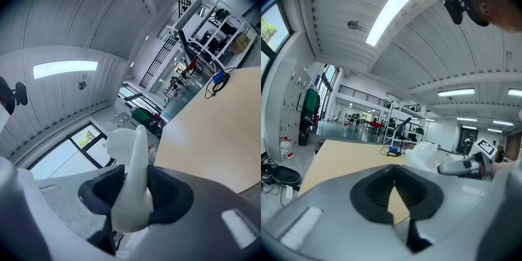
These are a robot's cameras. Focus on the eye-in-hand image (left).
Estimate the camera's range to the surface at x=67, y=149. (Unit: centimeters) The surface at x=67, y=149 lies at roughly 187.7 cm from the camera.
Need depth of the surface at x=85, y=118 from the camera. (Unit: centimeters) Along the camera's viewing axis, the surface at x=85, y=118 is 234.0 cm out.
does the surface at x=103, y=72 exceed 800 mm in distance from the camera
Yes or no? Yes
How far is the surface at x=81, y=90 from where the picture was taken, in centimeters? The surface at x=81, y=90 appears at a camera distance of 178.4 cm.
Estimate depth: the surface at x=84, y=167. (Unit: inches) The surface at x=84, y=167 has a depth from the camera of 73.1 in.
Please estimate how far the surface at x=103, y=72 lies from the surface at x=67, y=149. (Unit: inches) From the surface at x=103, y=72 to the surface at x=67, y=149 it is 96.5 in.
